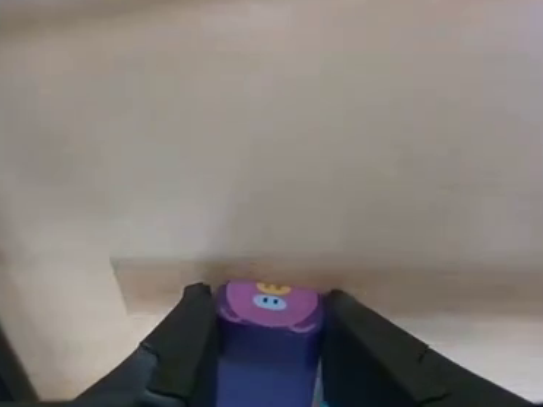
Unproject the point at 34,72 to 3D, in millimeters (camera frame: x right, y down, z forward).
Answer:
(-50, -27, 96)

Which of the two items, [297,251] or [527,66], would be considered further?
[297,251]

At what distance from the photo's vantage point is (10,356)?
137mm

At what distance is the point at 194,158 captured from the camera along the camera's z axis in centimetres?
9.9

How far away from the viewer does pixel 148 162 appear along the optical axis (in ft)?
0.332

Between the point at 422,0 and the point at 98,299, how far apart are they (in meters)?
0.101

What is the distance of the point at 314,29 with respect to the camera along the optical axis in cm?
8.4

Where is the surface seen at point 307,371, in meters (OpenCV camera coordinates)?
(0.007, 0.035, 0.099)

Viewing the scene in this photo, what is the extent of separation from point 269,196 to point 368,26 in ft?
0.122

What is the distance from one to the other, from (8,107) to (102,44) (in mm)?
29

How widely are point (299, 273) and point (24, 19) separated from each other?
7.8 centimetres

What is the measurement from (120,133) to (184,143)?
0.047 feet

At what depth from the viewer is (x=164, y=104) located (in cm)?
9.4

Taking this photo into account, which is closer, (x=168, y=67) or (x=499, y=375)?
(x=168, y=67)

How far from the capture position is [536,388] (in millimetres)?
112

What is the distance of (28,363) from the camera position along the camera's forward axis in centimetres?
14.0

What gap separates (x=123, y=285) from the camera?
0.119 m

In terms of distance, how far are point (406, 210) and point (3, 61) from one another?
0.291 ft

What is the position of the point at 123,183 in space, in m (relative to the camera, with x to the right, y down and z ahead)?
(-0.034, -0.005, 0.104)

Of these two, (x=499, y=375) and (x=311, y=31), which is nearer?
(x=311, y=31)

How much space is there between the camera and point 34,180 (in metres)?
0.108
